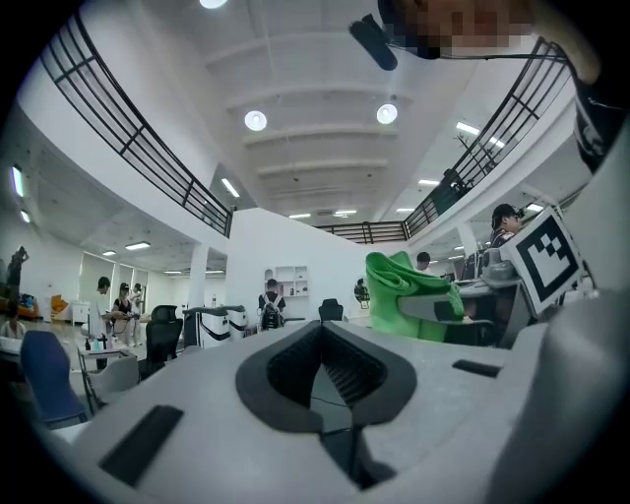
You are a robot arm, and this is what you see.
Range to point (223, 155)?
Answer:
3.19m
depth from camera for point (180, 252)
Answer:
3.35m
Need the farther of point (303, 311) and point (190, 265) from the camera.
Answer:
point (190, 265)
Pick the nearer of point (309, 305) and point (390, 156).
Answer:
point (309, 305)
